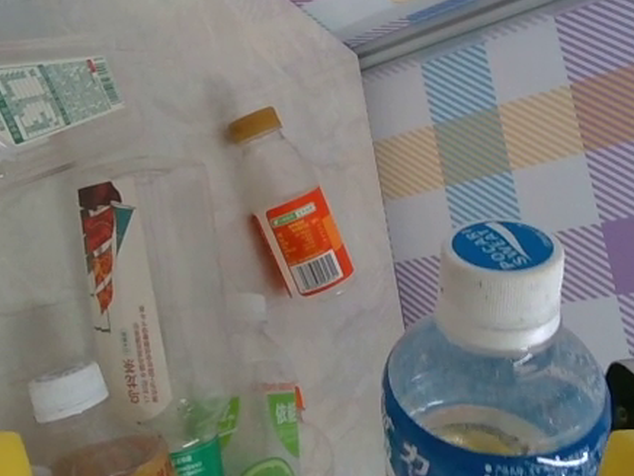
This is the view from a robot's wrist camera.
Question: Looking from the camera, where would a wedge on the orange-label bottle at (300, 226) stop it from drifting sideways into the white cap at (499, 284), right or left?
Answer: right

Question: Which way, right or left, should the view swing so the shot moves off the orange-label bottle at (300, 226) and onto the white cap at (499, 284)?
Answer: right

